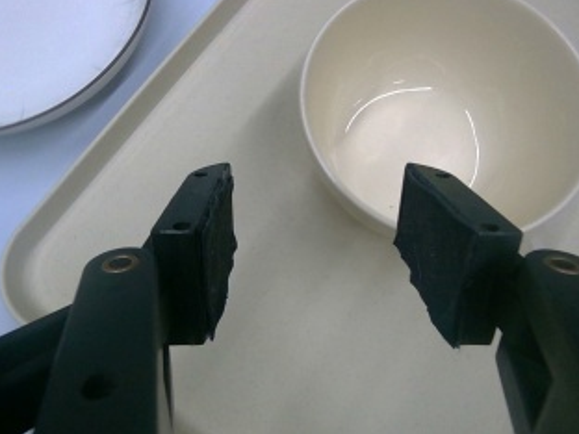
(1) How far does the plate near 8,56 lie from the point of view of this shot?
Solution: Roughly 237 millimetres from the viewpoint.
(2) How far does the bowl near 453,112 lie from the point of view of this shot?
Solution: Roughly 235 millimetres.
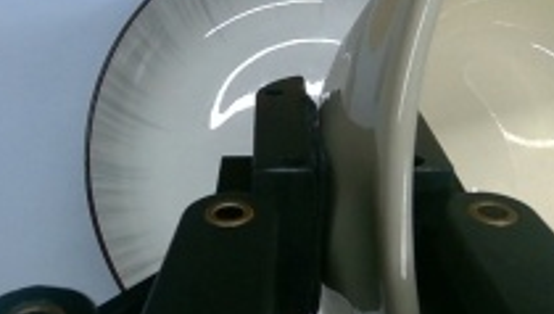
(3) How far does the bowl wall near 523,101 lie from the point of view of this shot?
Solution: Roughly 138 millimetres from the viewpoint.
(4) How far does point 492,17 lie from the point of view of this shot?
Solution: Roughly 126 millimetres.
